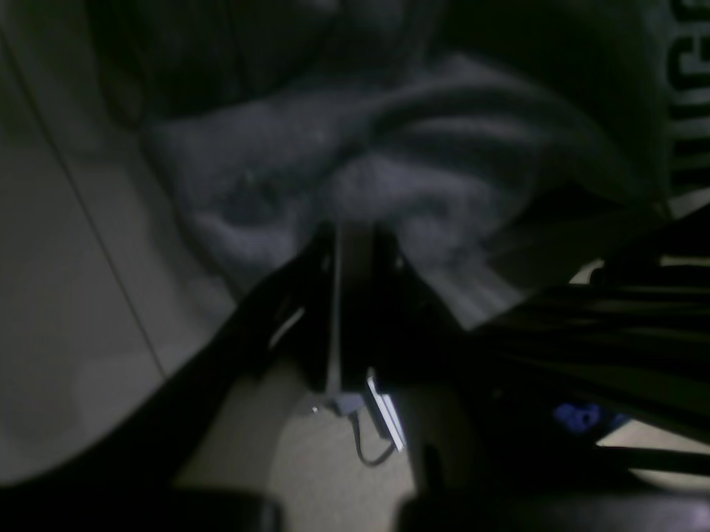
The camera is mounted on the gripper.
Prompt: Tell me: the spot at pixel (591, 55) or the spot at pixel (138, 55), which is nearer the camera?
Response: spot at pixel (138, 55)

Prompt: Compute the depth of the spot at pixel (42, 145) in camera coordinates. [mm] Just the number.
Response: 132

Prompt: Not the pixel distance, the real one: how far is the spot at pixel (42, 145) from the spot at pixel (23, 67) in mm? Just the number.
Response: 26

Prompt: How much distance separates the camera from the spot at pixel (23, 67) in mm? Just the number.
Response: 131

